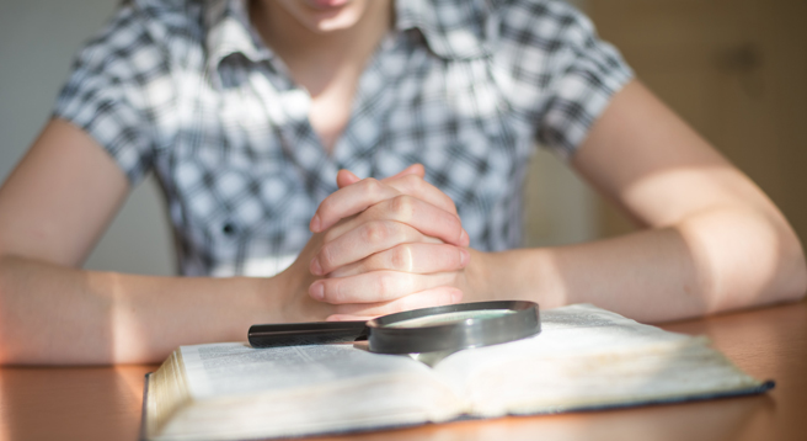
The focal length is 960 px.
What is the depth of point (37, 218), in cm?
75.9
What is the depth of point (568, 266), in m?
0.680
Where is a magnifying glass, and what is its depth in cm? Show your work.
Location: (416, 328)
Endpoints: (249, 338), (539, 320)
Span in pixels = √((539 - 249)² + (338 - 320)²) = 291 px
Real span ≈ 14.5 cm
Depth = focal length × real span / span in pixels = 960 × 14.5 / 291 = 47.8 cm
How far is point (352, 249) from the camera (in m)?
0.610
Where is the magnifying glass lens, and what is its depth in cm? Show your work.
Location: (449, 318)
Endpoints: (384, 325), (513, 311)
Span in pixels = √((513 - 384)² + (325 - 311)²) = 130 px
Real span ≈ 7.0 cm
Depth = focal length × real span / span in pixels = 960 × 7.0 / 130 = 51.7 cm
